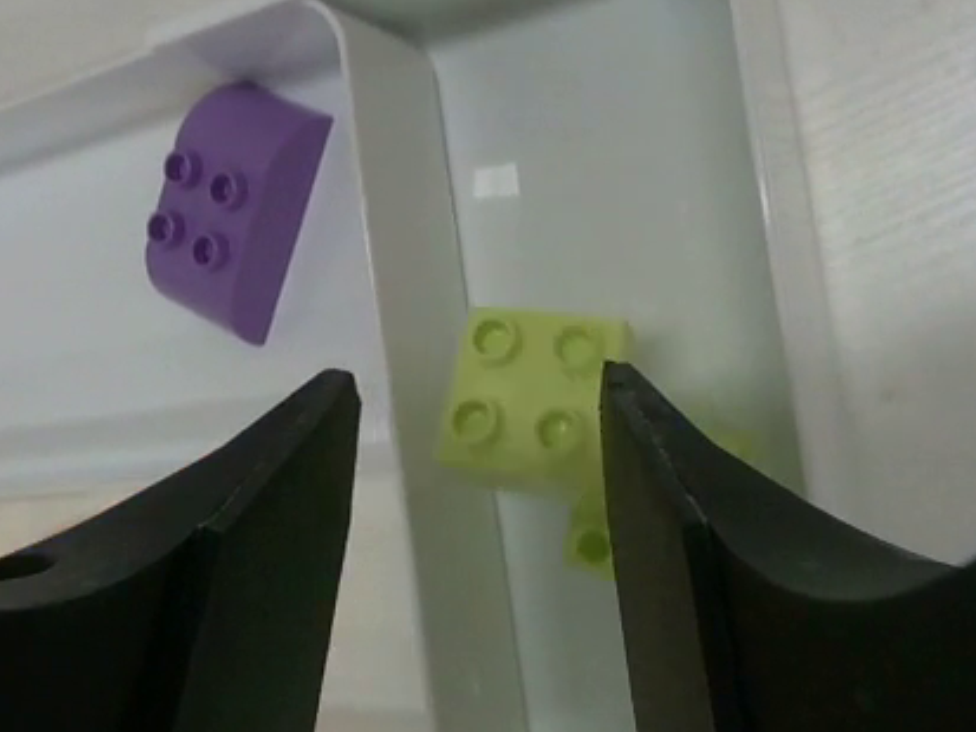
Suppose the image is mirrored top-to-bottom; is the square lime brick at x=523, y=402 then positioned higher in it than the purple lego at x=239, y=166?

yes

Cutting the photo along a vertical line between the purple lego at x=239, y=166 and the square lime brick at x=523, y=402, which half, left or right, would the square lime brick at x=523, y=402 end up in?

right

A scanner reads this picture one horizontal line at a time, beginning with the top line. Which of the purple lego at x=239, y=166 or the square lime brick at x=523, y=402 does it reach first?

the purple lego

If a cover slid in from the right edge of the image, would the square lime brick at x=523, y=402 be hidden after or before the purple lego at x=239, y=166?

before

